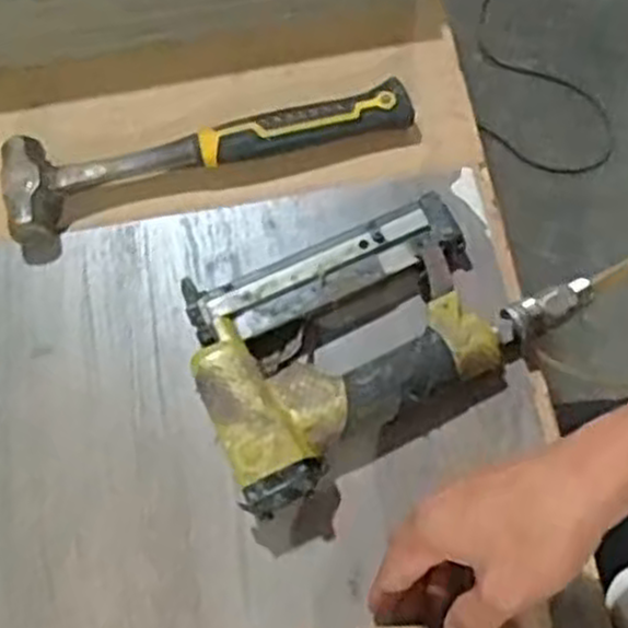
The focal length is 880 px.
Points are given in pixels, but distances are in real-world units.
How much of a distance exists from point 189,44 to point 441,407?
1.112 feet

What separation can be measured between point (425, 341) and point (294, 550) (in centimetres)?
14.4

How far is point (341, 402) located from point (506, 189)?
3.852 ft

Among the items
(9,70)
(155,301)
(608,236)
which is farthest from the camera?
(608,236)

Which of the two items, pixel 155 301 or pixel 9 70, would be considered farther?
pixel 9 70

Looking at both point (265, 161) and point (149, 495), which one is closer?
point (149, 495)

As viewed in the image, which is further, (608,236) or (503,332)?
(608,236)

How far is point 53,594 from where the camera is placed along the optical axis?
0.513m

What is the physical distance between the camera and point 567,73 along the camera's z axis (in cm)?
173.2

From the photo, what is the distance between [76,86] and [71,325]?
19.9cm

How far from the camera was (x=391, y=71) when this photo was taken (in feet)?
2.100

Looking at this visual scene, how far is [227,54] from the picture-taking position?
67.0cm

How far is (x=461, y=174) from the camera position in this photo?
1.954 feet

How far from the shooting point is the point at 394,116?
596 mm

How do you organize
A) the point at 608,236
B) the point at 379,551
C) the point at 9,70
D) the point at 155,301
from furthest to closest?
1. the point at 608,236
2. the point at 9,70
3. the point at 155,301
4. the point at 379,551

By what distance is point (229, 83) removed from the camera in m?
0.642

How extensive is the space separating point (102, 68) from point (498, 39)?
125.7cm

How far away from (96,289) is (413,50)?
0.288 m

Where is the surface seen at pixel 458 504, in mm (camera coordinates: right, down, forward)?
(68, 89, 411)

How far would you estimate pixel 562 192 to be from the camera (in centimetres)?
162.3

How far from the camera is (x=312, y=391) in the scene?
513 millimetres

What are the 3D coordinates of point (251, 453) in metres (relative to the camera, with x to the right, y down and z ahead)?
(-0.035, 0.078, 0.495)

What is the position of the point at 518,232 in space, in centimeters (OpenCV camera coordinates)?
(36.5, -14.6, 155.6)
